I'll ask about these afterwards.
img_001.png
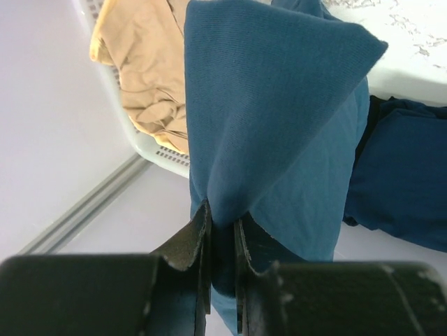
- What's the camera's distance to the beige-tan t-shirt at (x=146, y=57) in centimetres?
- Roughly 41.0 cm.
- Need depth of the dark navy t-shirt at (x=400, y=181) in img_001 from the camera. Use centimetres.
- Roughly 34.7 cm.
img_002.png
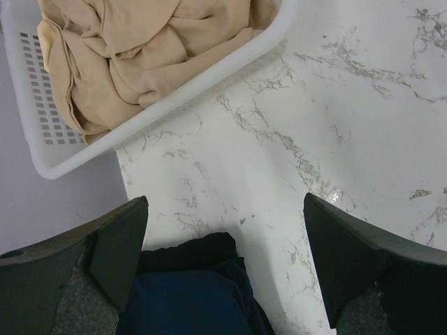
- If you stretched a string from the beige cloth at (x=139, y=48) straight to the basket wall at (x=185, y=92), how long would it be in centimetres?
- Roughly 11.5 cm.
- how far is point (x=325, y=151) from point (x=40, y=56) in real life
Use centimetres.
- Roughly 39.0 cm.
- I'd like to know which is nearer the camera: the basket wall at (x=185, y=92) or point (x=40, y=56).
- The basket wall at (x=185, y=92).
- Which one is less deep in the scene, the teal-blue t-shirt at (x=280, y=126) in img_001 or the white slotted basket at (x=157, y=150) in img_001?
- The teal-blue t-shirt.
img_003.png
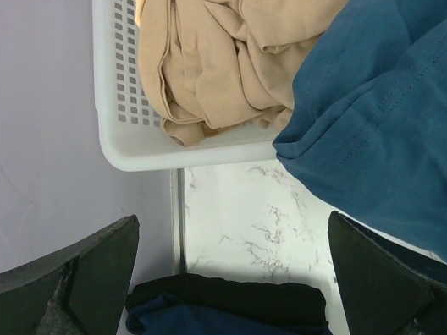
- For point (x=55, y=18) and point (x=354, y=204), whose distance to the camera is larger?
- Point (x=55, y=18).
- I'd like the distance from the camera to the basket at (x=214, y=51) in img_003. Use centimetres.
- Roughly 29.7 cm.
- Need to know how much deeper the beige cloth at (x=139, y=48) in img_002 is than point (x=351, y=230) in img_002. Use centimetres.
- Roughly 19.4 cm.
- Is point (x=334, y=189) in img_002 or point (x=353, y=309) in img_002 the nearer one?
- Point (x=353, y=309) in img_002.
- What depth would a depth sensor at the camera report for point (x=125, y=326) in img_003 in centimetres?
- Roughly 36.3 cm.
